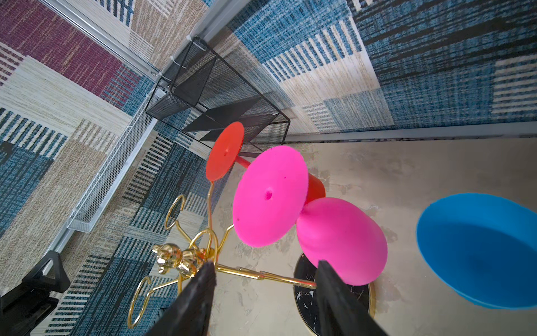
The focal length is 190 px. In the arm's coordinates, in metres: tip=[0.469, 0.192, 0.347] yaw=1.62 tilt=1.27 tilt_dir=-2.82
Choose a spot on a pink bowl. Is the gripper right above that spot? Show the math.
Pink bowl: at (340, 241)
Where the gripper would land: (407, 314)
Error right in the image ≈ 0.006 m, ignoring height (the point only appears left of the landing spot because of the viewpoint)
Error up in the image ≈ 0.040 m
Image right, in the arm's axes = (cos(yaw), sin(yaw)) = (cos(1.62), sin(1.62)) = (-0.049, 0.999)
Image up, in the arm's axes = (-sin(yaw), cos(yaw)) = (-0.999, -0.049)
Move = error right * image right + error up * image up = 0.006 * (-0.049, 0.999) + 0.040 * (-0.999, -0.049) = (-0.040, 0.004) m
New position = tip + move = (0.469, 0.192) + (-0.040, 0.004) = (0.429, 0.196) m
Length of the move = sqrt((-0.040)^2 + 0.004^2) = 0.040 m
Lined up (within 0.02 m)? 0.040 >= 0.02, so no
